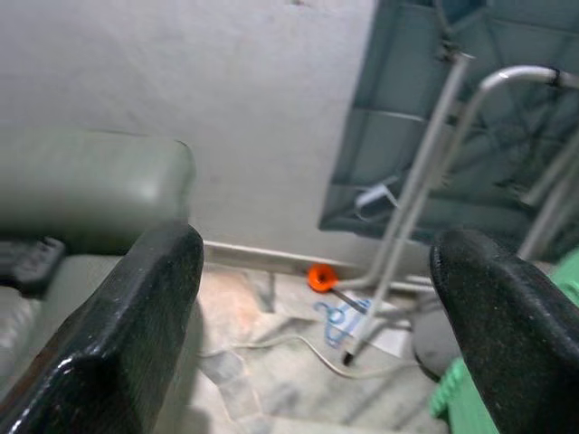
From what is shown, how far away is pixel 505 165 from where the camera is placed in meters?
0.92

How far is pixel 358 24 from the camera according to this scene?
2.880 feet

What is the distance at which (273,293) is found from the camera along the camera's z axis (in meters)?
1.24

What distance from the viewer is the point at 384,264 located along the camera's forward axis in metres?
1.06

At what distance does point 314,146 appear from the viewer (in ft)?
3.45

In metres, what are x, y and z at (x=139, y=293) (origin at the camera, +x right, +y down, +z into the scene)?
(-0.027, 0.014, 0.065)

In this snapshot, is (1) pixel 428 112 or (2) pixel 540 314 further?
(1) pixel 428 112

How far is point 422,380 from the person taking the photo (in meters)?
1.04

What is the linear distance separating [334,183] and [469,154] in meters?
0.34

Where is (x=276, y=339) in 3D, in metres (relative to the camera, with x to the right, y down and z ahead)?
(-0.044, 0.366, 1.089)

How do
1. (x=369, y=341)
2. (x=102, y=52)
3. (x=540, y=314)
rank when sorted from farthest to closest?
(x=369, y=341) > (x=102, y=52) > (x=540, y=314)

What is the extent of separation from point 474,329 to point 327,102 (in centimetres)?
95.8

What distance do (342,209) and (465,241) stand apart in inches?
37.50

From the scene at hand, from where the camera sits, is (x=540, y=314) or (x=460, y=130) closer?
(x=540, y=314)

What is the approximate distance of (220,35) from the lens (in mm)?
904

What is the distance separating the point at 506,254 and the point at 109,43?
1.08 m

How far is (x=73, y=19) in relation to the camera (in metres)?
0.90

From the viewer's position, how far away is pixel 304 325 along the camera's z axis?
1144mm

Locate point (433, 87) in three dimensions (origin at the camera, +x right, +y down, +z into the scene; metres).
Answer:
(0.313, -0.283, 0.807)

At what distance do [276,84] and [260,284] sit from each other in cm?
65.2

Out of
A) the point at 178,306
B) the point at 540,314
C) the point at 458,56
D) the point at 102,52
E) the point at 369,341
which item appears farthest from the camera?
the point at 369,341

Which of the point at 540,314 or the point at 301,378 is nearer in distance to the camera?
the point at 540,314

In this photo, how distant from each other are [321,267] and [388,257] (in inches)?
11.92
